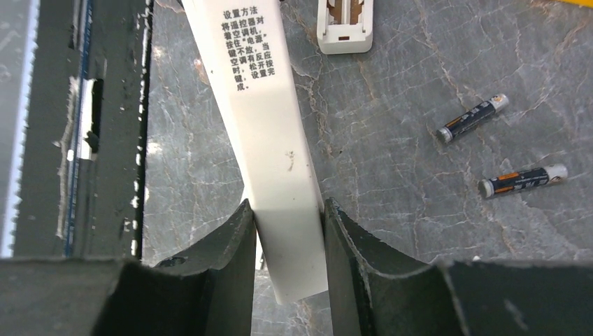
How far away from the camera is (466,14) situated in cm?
19.6

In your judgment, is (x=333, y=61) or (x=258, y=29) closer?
(x=258, y=29)

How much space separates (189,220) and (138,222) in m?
0.04

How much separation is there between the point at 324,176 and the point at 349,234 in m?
0.10

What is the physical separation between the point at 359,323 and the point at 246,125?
78 mm

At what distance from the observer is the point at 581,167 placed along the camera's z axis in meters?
0.17

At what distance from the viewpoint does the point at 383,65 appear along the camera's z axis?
0.20 m

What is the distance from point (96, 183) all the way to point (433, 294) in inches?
10.55

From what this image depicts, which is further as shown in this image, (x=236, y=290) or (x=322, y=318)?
(x=322, y=318)

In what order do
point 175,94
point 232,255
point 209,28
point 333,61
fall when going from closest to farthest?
1. point 232,255
2. point 209,28
3. point 333,61
4. point 175,94

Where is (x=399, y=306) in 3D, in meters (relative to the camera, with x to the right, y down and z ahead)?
(0.018, 0.023, 0.051)

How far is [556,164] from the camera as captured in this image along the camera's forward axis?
16.5cm

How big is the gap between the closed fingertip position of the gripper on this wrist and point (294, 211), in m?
0.02

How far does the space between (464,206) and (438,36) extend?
111 millimetres

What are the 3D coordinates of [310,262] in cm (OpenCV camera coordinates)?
(0.7, 4.2, 13.5)

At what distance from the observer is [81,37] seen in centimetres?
26.3

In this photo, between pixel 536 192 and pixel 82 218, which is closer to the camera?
pixel 536 192

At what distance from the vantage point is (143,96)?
24.3cm

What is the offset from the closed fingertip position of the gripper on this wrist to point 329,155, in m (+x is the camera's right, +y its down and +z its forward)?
(0.025, -0.026, 0.052)

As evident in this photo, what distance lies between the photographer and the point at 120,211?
23.1cm

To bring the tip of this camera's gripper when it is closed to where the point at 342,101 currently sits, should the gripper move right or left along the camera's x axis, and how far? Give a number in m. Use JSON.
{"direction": "right", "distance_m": 0.034}

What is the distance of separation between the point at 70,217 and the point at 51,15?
188 mm

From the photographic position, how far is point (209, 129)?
0.23 meters

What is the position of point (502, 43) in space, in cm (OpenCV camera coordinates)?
(13.0, -7.9, 18.8)

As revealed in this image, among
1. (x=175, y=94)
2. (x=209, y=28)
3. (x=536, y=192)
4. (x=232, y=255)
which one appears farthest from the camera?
(x=175, y=94)

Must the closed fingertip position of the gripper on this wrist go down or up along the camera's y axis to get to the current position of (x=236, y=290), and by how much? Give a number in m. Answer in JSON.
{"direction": "down", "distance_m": 0.018}

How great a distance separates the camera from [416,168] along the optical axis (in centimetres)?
18.8
